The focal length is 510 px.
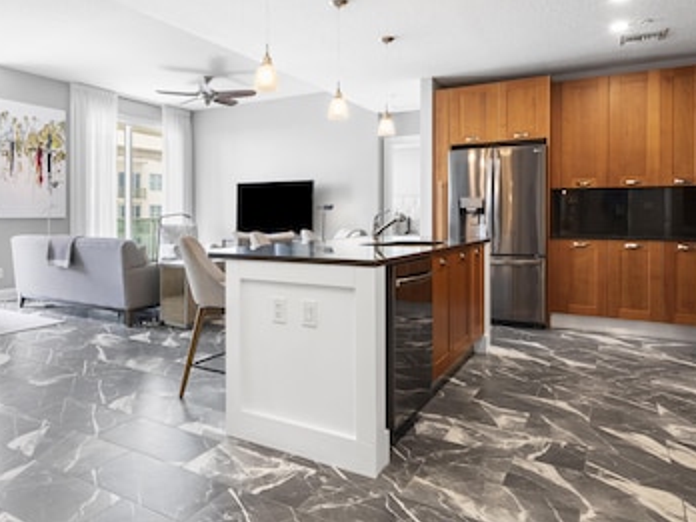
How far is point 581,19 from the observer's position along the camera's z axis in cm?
386

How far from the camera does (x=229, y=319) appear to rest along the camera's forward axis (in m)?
2.40

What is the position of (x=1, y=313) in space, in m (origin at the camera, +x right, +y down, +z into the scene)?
(-3.76, 0.56, 5.10)

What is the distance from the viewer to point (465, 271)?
3.64 meters

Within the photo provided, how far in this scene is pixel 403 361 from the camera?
2.48m

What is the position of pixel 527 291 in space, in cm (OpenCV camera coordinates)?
(165, 25, 525)

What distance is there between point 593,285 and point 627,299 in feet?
0.94

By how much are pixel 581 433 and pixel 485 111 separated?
137 inches

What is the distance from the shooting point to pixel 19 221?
19.8ft

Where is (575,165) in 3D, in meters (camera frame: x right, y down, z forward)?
(2.14, -0.97, 5.27)

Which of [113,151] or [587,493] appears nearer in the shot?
[587,493]

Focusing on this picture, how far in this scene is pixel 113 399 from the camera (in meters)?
2.87

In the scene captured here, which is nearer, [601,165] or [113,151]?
[601,165]

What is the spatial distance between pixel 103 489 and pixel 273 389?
799 mm

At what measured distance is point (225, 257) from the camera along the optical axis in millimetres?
2324

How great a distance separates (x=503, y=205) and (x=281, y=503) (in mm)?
3955

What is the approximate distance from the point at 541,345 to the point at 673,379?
98 cm

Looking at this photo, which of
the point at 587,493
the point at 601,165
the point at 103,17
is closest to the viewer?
the point at 587,493

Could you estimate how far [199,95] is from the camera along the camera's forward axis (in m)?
6.07

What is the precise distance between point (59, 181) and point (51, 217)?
1.66 ft

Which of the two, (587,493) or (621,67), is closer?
(587,493)

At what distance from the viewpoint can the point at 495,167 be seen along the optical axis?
5.22m

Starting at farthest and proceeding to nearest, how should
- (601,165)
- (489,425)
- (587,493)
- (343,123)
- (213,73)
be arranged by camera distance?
(343,123)
(213,73)
(601,165)
(489,425)
(587,493)
